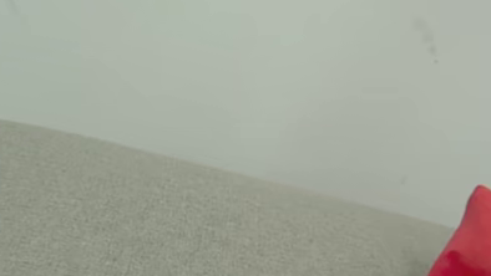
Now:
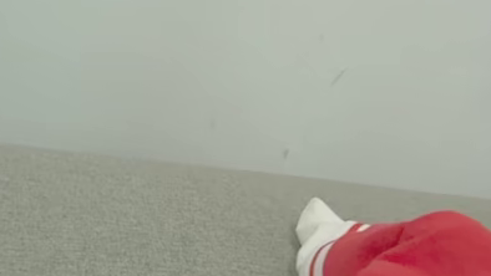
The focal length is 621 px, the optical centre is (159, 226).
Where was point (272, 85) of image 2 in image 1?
[471, 148]
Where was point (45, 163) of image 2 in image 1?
[282, 193]
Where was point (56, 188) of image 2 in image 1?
[298, 215]
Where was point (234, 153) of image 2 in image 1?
[422, 208]
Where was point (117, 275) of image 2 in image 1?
out of view
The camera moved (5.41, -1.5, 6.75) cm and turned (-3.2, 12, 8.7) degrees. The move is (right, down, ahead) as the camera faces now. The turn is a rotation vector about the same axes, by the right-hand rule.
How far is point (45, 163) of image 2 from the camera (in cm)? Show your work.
Match in image 1: (282, 193)
Lens distortion: small
With the camera's turn undone = (282, 193) rotated by (3.2, -12, -8.7) degrees = (142, 151)
Disparity in x = 142 - 45 = 97 px
Pixels from centre = 142 - 159 = -17 px
Depth = (focal length * move right - pixels from centre * move ahead) / disparity = (621 * 5.41 - (-17) * 6.75) / 97 = (3359.61 - (-114.75)) / 97 = 3474.36 / 97 = 35.8 cm
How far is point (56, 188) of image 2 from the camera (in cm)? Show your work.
Match in image 1: (298, 215)
Lens distortion: small
With the camera's turn undone = (298, 215) rotated by (3.2, -12, -8.7) degrees = (161, 170)
Disparity in x = 161 - 56 = 105 px
Pixels from centre = 161 - 159 = 2 px
Depth = (focal length * move right - pixels from centre * move ahead) / disparity = (621 * 5.41 - 2 * 6.75) / 105 = (3359.61 - 13.5) / 105 = 3346.11 / 105 = 31.9 cm
